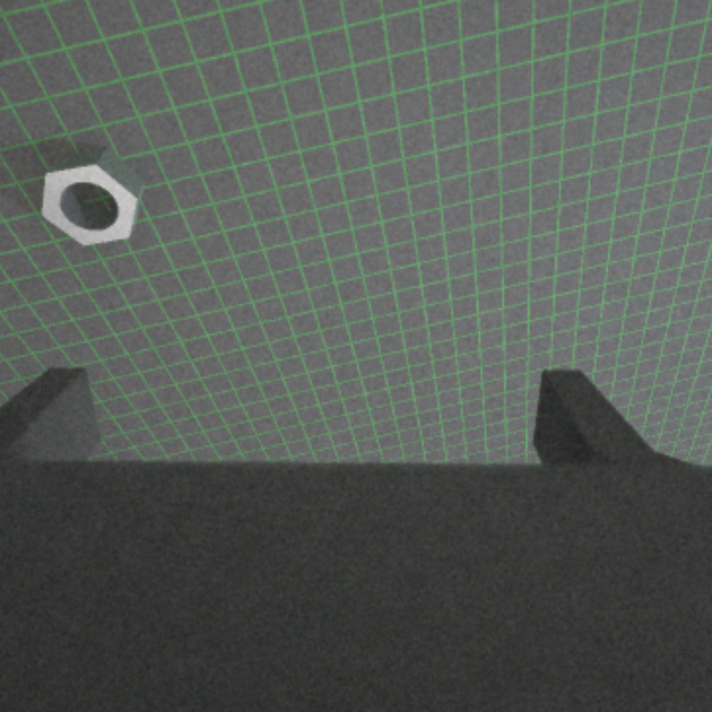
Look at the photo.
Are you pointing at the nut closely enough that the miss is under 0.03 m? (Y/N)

N

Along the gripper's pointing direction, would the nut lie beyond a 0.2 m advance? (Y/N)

N

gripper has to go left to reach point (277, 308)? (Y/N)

Y

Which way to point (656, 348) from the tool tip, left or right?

Right.

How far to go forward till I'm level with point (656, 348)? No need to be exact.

About 0.15 m, forward only.

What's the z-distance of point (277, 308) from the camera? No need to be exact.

Point (277, 308) sits about 0.22 m away.

